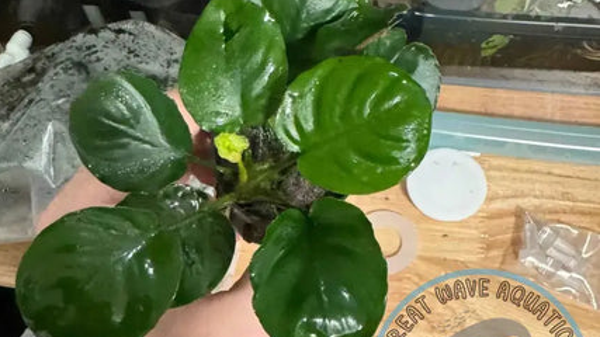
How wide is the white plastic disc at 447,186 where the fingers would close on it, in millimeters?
Best guess: 45 mm.
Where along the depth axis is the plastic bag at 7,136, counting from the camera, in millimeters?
642 mm.
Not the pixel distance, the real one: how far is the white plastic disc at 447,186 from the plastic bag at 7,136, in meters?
Close to 0.243 m.
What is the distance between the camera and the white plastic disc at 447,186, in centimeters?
Maybe 65.4 cm.
